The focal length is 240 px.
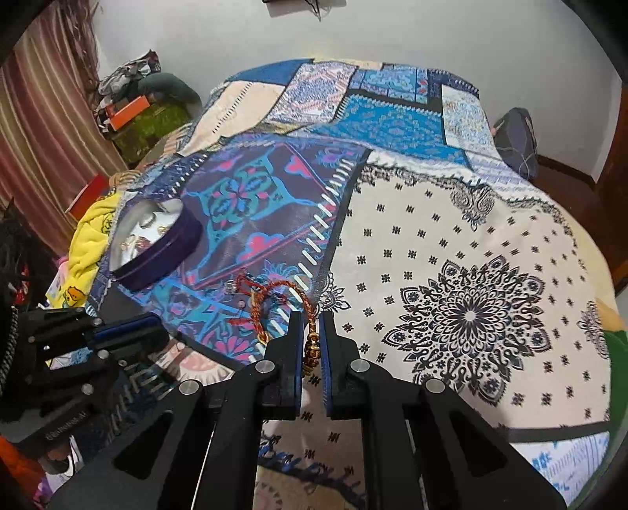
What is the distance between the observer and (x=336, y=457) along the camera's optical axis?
0.10 meters

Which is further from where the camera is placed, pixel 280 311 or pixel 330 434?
pixel 280 311

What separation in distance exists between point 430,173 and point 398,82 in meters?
0.45

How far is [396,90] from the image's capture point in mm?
447

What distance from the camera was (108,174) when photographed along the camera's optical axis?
1.27m

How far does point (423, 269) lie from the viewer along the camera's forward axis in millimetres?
162

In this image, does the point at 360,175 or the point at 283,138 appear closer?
the point at 360,175

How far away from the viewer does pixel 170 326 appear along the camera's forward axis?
16.9cm

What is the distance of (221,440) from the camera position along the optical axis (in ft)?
0.15

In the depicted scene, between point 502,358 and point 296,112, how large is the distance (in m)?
0.55

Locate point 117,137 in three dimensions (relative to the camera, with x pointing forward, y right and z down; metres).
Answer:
(1.140, -1.312, -0.854)

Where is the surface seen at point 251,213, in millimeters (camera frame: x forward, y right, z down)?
(208, -48, -41)

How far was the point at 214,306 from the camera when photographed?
177 mm

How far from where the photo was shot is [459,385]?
0.299 feet

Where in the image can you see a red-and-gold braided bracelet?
(310, 314)

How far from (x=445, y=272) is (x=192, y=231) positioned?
0.22m

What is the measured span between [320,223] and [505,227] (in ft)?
0.50
